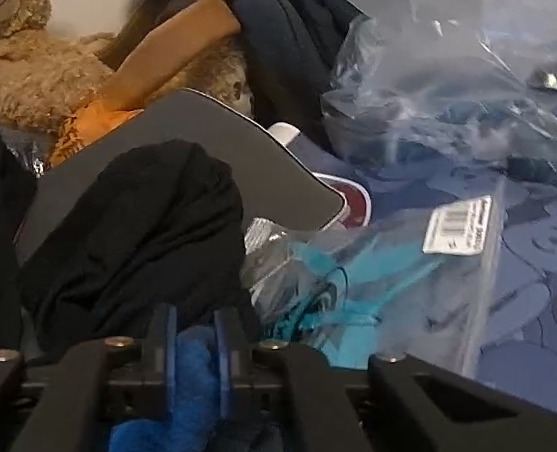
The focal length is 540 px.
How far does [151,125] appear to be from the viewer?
411mm

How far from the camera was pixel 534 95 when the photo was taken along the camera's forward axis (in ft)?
0.900

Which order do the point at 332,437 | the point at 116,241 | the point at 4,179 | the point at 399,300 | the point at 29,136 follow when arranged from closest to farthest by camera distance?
the point at 332,437 < the point at 399,300 < the point at 116,241 < the point at 4,179 < the point at 29,136

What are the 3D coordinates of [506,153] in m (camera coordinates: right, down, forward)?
(0.142, -0.042, 0.310)

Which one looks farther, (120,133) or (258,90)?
(258,90)

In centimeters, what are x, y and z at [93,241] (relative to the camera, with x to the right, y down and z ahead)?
(-10.2, 0.9, 28.8)

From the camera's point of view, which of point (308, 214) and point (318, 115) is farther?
point (318, 115)

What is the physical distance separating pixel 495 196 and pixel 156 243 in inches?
7.11

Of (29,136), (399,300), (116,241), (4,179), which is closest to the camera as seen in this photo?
(399,300)

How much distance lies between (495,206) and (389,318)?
0.252 feet

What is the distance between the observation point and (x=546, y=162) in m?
0.299

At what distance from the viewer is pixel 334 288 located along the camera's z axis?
0.264 metres

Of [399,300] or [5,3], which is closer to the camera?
[399,300]

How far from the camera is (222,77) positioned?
1.696ft

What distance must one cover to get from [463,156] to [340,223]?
91 mm

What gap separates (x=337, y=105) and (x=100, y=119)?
0.215 meters

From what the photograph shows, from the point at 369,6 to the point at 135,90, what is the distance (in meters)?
0.229

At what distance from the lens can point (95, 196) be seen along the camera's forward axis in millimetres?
300

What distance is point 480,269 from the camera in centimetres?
22.7

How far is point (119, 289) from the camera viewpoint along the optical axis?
27.7 cm

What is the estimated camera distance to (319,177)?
388 millimetres

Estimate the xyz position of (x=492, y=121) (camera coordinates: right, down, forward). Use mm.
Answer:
(130, -60, 302)

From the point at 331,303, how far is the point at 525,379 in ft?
0.326
